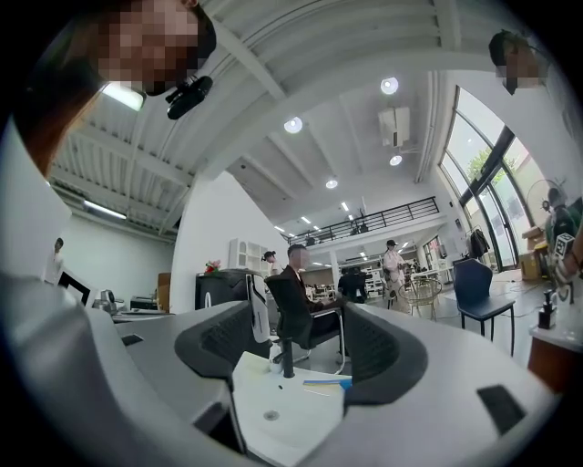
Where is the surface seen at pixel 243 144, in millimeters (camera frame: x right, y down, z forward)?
(-582, -1054, 1411)

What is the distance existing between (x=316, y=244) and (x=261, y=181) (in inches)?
172.21

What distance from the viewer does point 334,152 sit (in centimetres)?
533.5

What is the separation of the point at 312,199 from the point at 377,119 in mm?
4944

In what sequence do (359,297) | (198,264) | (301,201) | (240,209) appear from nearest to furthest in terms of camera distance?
(198,264) → (359,297) → (240,209) → (301,201)

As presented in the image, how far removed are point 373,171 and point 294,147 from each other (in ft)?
13.61

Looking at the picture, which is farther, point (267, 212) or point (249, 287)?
point (267, 212)

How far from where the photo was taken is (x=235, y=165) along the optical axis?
18.386 feet

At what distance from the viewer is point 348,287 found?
2991 mm

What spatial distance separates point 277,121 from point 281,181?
606.6 cm

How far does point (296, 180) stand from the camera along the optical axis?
7.00 meters

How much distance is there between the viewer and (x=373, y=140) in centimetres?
451.6

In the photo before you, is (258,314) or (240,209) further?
(240,209)

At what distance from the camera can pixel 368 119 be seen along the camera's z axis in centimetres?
378.5

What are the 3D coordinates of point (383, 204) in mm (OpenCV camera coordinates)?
(4351, -1418, 5931)

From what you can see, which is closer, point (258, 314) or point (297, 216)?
point (258, 314)

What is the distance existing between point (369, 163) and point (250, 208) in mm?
5832

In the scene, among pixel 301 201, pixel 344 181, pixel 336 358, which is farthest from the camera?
pixel 301 201

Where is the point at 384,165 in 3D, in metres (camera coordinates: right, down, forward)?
(4.516, -3.374, 5.664)

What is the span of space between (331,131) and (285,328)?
5984mm

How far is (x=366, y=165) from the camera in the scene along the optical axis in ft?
19.05

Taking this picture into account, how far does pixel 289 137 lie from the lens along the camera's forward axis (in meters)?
4.77

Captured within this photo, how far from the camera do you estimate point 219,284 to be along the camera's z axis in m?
1.25
